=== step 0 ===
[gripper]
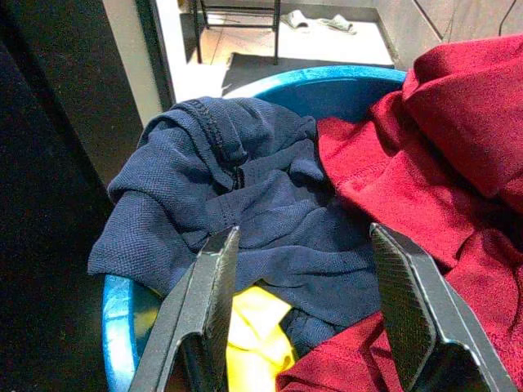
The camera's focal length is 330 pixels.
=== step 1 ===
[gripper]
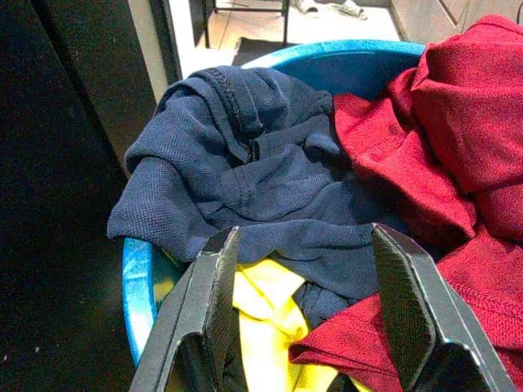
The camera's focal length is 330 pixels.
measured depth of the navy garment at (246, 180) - 21.3 cm
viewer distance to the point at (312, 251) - 21.9 cm
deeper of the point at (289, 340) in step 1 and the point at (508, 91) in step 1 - the point at (289, 340) in step 1
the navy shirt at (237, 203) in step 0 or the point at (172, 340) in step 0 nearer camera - the point at (172, 340) in step 0
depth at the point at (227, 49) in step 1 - 145.5 cm
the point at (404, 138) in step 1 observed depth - 21.0 cm
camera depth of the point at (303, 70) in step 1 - 24.1 cm
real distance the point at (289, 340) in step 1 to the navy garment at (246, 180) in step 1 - 10.2 cm
